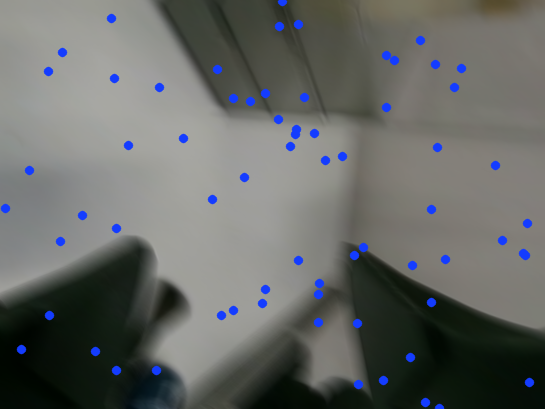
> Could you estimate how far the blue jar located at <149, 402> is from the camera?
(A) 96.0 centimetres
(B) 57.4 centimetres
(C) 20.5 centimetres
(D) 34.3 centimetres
(D)
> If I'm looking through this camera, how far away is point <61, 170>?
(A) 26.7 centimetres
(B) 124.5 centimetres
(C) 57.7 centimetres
(A)
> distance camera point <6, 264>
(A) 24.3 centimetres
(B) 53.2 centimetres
(A)
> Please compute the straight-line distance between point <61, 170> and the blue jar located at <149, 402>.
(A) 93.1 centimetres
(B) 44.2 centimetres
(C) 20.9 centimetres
(C)
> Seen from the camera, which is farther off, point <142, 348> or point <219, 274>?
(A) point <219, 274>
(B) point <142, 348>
(A)
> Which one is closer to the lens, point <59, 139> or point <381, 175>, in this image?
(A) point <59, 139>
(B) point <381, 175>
(A)
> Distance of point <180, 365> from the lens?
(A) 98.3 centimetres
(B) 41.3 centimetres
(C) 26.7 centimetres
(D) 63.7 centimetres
(B)
